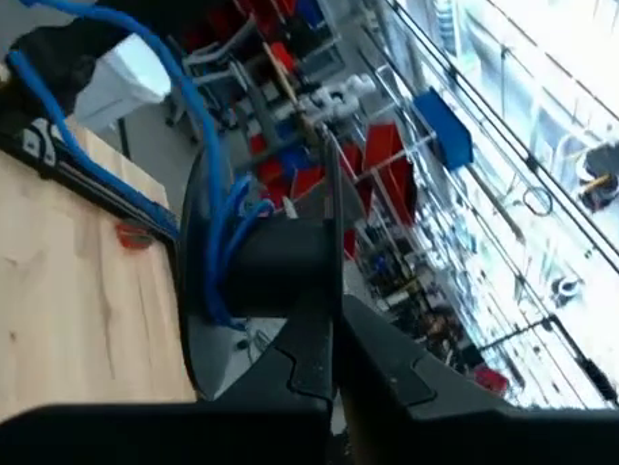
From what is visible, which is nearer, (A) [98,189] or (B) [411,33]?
(A) [98,189]

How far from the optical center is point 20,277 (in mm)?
492

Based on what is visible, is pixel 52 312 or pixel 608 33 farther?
pixel 608 33

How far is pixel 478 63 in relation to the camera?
4615mm

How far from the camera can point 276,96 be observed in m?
3.96

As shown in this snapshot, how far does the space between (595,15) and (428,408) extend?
421.3 cm

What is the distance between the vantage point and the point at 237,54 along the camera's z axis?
12.601ft

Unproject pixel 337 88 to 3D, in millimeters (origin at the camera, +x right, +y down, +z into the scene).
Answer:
(221, -1138, 3492)

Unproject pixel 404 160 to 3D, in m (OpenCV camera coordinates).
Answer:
(0.718, -0.547, 3.379)

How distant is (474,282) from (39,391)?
4658mm

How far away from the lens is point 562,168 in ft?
13.31

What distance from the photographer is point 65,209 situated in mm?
625

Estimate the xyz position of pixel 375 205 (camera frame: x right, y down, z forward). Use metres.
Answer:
(0.548, -0.225, 3.689)

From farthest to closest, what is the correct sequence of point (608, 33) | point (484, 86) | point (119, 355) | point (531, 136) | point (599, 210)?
1. point (484, 86)
2. point (531, 136)
3. point (599, 210)
4. point (608, 33)
5. point (119, 355)

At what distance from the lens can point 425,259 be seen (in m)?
4.79

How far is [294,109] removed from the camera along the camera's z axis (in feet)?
11.82

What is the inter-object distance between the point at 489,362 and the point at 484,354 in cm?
9.0

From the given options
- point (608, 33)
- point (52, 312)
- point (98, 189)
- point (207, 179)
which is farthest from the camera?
point (608, 33)

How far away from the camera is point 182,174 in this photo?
319.7 cm

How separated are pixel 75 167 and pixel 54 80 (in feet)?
0.63

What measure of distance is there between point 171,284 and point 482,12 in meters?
4.67

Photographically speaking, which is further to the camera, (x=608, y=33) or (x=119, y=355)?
(x=608, y=33)

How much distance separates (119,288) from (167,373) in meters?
0.15
